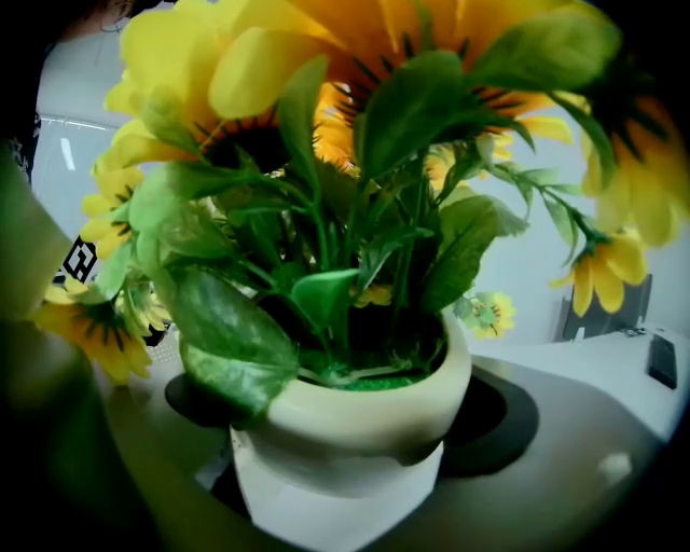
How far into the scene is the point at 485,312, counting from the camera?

16.2 in

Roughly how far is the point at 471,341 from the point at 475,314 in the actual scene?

3.6 in

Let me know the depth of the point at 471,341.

16.5 in

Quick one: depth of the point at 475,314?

16.2 in

